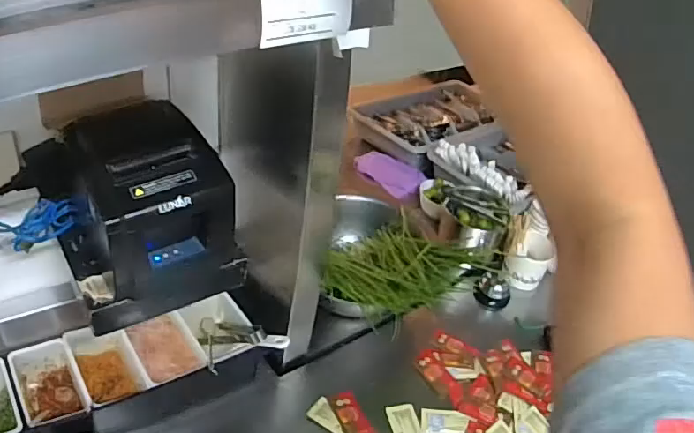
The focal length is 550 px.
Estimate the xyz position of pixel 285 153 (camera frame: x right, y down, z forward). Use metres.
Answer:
(-0.090, -0.092, 0.795)

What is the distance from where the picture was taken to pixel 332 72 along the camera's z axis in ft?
1.90

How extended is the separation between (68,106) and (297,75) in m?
0.32

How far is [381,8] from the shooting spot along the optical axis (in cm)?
40.6

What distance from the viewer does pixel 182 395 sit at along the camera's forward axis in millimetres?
747

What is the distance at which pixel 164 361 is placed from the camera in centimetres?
72.2

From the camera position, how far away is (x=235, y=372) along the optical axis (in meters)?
0.78

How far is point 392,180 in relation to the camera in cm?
130.6

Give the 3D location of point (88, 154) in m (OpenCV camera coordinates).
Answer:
(-0.253, -0.061, 0.489)

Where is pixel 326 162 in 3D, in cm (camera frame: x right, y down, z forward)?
(-2.3, -6.2, 63.6)

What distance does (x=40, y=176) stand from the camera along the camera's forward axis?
1.832 feet

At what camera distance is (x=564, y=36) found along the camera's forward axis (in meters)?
0.25

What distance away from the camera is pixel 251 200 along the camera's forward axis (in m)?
0.80

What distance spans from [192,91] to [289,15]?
0.38 meters
